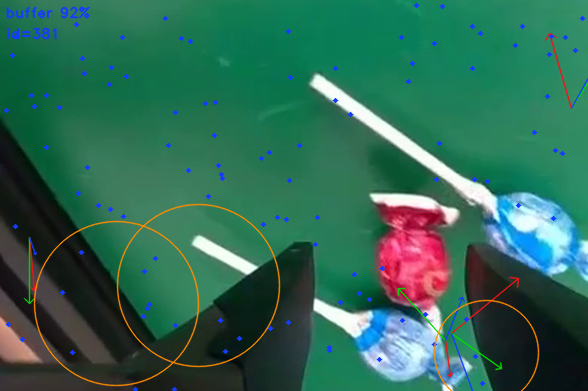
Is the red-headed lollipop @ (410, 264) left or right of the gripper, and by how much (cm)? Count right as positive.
0.5
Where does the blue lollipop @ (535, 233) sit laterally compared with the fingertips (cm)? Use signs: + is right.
3.4
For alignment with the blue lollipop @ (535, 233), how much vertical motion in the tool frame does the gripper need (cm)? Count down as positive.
-0.4
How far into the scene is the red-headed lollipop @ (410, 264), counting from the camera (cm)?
12.7
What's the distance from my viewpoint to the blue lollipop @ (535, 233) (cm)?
11.7
